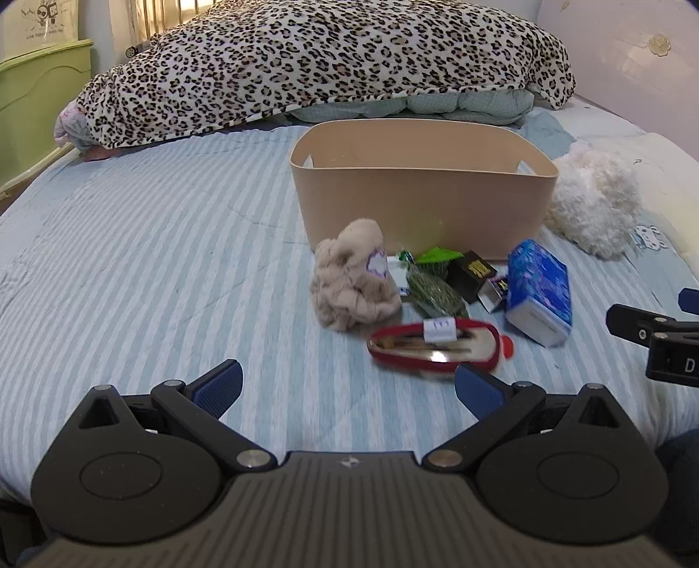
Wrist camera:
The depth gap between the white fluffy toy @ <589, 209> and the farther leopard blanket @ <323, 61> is 29 cm.
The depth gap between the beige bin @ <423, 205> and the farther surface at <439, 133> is 13 cm.
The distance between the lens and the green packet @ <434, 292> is 28 cm.
